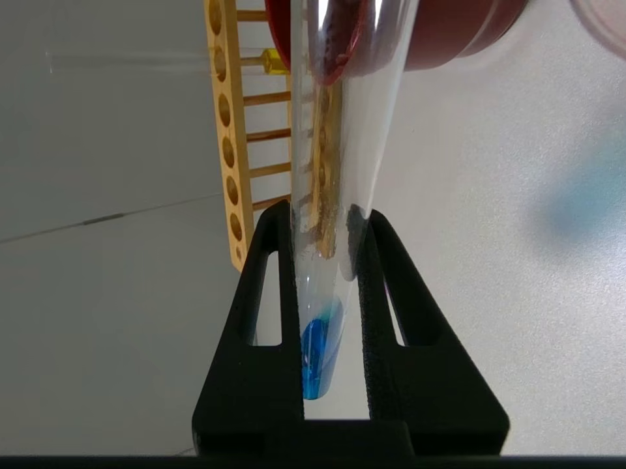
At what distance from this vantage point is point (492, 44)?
20.8 centimetres

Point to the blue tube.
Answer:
[339,163]

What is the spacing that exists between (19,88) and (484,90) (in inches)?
16.95

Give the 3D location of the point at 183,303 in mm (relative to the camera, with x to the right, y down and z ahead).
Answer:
(-184, 97, 585)

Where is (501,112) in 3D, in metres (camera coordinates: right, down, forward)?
(0.093, -0.061, 0.213)

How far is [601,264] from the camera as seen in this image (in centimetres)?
18.9

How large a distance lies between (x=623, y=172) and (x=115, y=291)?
527mm

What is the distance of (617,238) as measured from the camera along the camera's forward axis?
0.181 metres

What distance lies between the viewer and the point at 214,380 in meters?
0.074

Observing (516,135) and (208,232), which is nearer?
(516,135)

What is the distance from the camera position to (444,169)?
0.252 m

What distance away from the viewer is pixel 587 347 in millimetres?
203

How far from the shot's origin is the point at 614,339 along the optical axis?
19.2cm

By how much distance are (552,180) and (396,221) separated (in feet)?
0.381

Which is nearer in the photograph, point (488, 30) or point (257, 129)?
point (488, 30)

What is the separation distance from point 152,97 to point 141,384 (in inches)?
15.81

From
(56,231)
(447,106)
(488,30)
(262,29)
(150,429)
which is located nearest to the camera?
(488,30)

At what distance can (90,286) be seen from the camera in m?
0.509
